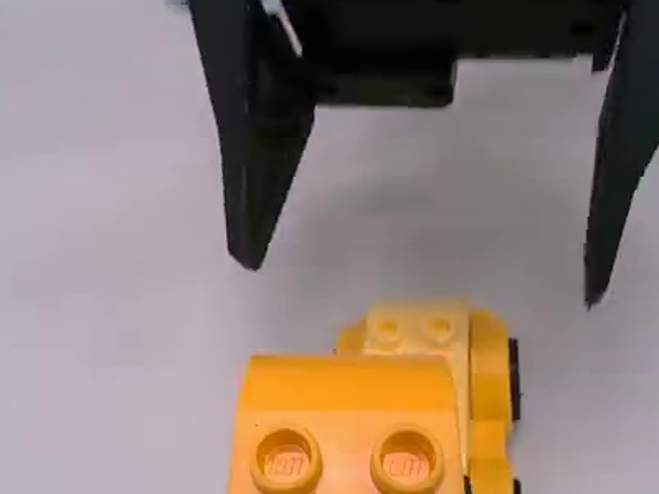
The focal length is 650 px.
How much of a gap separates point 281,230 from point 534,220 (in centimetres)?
11.1

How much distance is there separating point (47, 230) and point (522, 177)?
0.241m

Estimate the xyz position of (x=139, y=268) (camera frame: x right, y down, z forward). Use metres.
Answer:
(-0.089, 0.010, 0.305)

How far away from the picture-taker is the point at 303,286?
271mm

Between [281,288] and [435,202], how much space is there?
78 mm

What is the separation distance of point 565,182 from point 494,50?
0.090 m

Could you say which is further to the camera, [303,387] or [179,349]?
[179,349]

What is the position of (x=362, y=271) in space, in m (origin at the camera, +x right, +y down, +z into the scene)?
(0.014, 0.011, 0.270)

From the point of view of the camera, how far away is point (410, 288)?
0.258 m

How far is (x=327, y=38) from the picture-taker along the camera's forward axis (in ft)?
0.720

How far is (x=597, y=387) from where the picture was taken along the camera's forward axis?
0.210 metres

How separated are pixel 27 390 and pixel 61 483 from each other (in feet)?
0.173

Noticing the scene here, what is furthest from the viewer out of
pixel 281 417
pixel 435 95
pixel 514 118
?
pixel 514 118

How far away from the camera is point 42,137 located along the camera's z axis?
409mm

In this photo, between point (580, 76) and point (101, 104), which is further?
point (101, 104)

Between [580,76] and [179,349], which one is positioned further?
[580,76]

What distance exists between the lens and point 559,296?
23.8cm

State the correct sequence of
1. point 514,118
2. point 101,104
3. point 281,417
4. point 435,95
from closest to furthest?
1. point 281,417
2. point 435,95
3. point 514,118
4. point 101,104

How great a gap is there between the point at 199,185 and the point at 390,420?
0.264 meters

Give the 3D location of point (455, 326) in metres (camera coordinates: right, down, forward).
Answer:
(0.038, 0.024, 0.191)

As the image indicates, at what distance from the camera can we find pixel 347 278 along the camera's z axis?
0.883 feet

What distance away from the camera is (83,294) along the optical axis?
301 millimetres

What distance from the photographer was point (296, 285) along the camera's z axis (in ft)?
0.896
